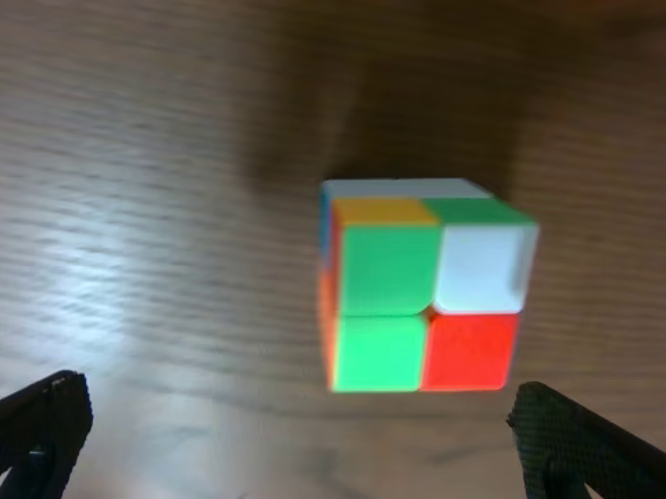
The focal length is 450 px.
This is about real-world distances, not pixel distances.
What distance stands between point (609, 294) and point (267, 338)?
0.14 m

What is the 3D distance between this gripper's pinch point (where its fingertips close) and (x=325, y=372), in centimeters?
9.0

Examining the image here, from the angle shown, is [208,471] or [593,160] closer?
[593,160]

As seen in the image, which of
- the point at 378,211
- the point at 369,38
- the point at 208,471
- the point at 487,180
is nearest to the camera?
the point at 378,211

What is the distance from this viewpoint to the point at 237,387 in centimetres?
18.1

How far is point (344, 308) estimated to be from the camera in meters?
0.12

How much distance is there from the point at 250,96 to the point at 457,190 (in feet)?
0.23

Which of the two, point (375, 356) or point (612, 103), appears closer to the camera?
point (375, 356)

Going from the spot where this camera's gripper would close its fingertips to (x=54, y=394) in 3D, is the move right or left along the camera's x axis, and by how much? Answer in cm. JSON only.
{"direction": "left", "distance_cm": 4.6}

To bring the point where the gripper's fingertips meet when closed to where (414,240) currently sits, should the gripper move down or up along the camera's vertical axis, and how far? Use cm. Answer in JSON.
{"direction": "up", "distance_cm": 3.7}

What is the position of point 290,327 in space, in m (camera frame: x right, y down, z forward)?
(-0.017, 0.030, 0.174)

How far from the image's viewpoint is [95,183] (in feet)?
0.48

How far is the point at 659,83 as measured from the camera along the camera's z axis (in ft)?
0.51

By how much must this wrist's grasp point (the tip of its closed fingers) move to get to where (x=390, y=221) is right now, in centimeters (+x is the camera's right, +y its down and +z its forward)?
(2.2, -4.1, 1.7)

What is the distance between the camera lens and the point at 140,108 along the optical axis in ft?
0.46

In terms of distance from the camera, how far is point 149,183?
0.15m

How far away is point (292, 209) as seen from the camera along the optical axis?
0.16 m

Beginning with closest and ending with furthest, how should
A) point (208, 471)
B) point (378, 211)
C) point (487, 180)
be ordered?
point (378, 211) → point (487, 180) → point (208, 471)

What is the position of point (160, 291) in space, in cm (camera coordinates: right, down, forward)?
(-6.4, 1.6, 16.2)

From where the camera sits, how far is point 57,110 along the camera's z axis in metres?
0.14

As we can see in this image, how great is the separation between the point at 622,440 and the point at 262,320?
0.402ft

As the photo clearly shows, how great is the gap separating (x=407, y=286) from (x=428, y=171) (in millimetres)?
58

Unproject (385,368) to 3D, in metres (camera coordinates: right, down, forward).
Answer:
(0.014, 0.032, 0.123)

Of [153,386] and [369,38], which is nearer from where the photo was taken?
[369,38]

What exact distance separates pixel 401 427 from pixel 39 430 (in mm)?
153

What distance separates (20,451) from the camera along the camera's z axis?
7.1 centimetres

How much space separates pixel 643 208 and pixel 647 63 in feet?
0.17
